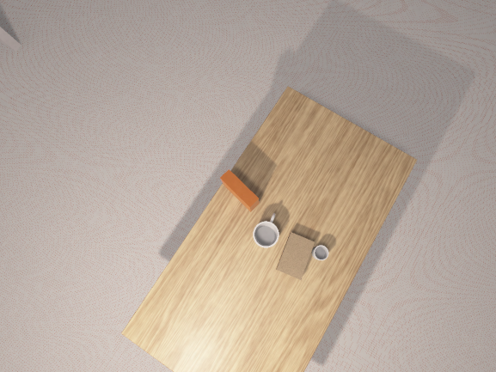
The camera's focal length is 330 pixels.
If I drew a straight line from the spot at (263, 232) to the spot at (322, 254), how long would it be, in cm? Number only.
21.0
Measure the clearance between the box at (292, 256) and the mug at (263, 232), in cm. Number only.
3.2
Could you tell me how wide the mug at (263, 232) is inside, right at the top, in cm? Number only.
7.3
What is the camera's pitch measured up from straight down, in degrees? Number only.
11
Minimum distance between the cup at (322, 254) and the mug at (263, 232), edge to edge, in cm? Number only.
12.1
